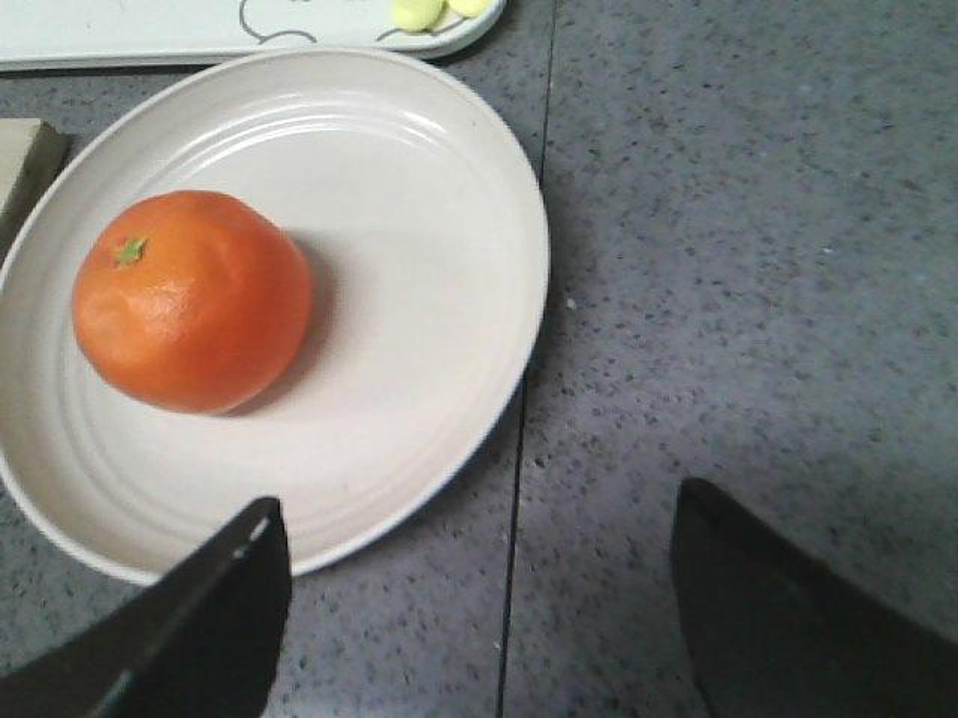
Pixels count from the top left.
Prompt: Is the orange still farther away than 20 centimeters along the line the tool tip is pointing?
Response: no

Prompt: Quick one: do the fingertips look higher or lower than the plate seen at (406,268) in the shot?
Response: lower

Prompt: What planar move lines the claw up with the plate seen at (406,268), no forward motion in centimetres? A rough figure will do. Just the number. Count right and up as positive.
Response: -3, +0

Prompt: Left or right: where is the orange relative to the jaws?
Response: left

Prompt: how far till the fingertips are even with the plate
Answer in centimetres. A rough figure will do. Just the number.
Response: 16

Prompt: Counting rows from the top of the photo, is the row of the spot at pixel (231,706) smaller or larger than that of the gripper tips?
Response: larger

